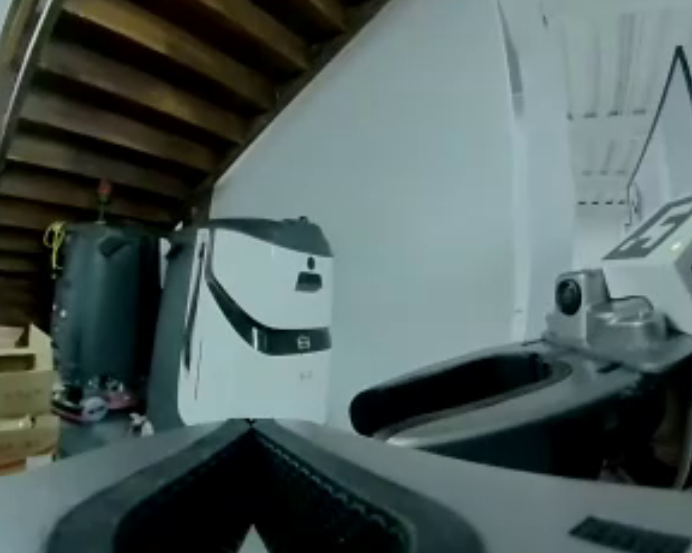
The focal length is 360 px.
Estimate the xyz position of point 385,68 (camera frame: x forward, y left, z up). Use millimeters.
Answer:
(1588, -224, 967)

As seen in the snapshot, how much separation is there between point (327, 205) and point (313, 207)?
3.31 inches

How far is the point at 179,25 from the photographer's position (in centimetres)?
122.2

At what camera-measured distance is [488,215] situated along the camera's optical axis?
54.23 inches

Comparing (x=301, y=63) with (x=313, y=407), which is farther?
(x=301, y=63)

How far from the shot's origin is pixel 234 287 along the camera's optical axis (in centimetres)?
123.8

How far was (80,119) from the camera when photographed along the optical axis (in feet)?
4.18

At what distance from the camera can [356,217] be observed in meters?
1.64

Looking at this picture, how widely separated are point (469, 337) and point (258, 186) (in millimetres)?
1314

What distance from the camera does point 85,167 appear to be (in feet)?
4.93

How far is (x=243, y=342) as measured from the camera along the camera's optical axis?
1217mm

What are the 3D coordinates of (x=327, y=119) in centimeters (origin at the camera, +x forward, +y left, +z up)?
(173.3, 6.6, 78.7)

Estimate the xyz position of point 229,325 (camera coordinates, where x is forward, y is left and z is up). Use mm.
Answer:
(1218, 399, -178)

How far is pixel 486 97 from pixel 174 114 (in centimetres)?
139.8

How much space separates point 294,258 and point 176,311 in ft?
1.73

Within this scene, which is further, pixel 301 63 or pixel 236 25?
pixel 301 63

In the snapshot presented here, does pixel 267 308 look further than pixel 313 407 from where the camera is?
No

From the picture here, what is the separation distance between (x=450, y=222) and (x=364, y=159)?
490mm

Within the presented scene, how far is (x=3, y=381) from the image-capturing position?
0.90 m

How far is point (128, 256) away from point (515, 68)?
2587mm

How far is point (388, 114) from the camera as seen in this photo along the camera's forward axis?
5.183 ft
